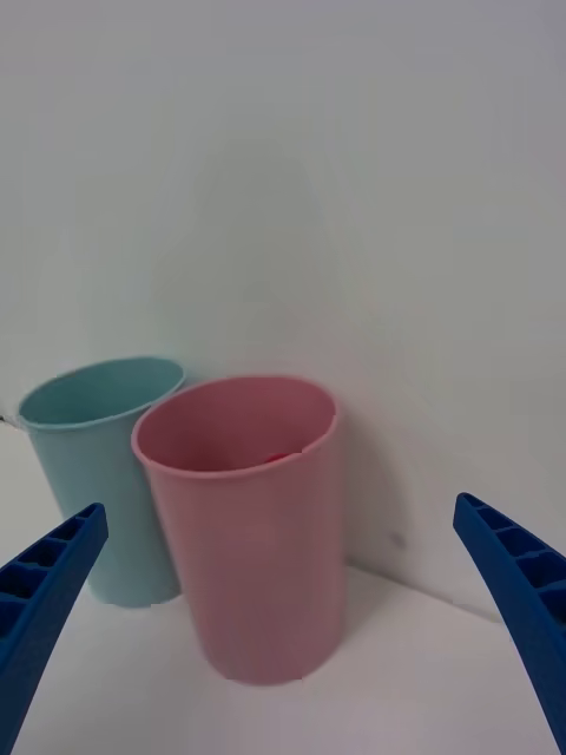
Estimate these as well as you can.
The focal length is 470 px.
the pink bin near 248,543 tip-to-tip length:
26.8 centimeters.
the pink bin near 248,543 real width:
14.5 centimeters.
